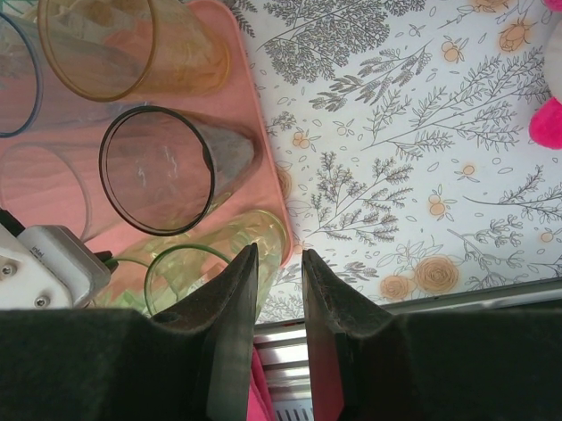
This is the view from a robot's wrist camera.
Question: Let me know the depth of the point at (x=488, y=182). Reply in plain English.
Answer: The depth is 303 mm.

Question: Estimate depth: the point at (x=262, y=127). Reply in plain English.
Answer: That's 332 mm.

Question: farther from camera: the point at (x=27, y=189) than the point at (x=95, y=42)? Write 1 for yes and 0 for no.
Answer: 1

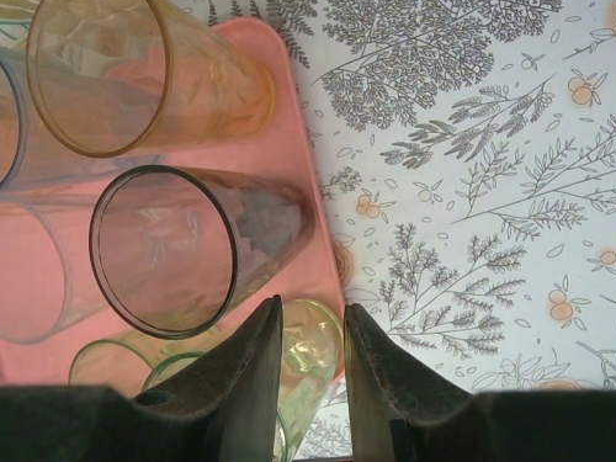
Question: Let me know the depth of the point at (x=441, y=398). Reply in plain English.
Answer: The depth is 75 mm.

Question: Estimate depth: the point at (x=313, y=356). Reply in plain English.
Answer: That's 282 mm.

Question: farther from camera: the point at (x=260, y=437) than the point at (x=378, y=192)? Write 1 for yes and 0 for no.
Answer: 0

